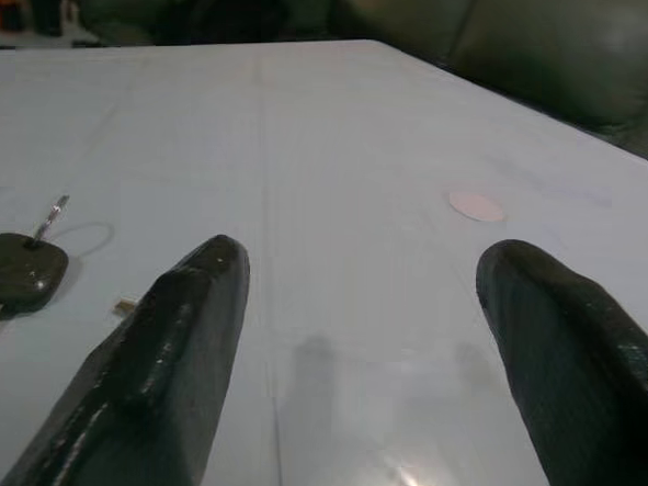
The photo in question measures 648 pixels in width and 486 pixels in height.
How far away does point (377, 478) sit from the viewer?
14.2 cm

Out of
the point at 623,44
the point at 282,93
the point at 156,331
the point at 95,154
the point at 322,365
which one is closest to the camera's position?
the point at 156,331

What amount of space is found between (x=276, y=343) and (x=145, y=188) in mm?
124

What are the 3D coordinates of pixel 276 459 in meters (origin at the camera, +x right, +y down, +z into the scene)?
(-0.015, 0.068, 0.140)

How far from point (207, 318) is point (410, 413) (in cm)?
11.7

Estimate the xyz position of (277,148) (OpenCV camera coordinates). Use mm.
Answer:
(-33, -69, 319)

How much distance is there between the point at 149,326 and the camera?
0.064 metres

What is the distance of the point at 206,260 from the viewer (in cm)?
8.5

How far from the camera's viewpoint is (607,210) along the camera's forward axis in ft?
1.221

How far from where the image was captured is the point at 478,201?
12.86 inches

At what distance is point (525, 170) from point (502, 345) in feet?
1.175

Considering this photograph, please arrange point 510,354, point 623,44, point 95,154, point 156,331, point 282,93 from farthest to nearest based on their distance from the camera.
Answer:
1. point 623,44
2. point 282,93
3. point 95,154
4. point 510,354
5. point 156,331

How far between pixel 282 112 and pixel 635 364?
0.355 metres

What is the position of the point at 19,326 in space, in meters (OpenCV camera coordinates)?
(-0.109, 0.030, 0.159)

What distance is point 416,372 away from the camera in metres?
0.180

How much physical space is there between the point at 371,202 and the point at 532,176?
196mm

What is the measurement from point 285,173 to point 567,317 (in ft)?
0.782

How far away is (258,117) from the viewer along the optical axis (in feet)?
1.177

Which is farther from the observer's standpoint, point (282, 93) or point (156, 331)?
point (282, 93)

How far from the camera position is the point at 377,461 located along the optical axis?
0.483 ft

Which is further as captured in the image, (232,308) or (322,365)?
(322,365)

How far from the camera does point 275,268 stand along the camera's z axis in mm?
212

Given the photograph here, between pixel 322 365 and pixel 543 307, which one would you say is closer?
pixel 543 307
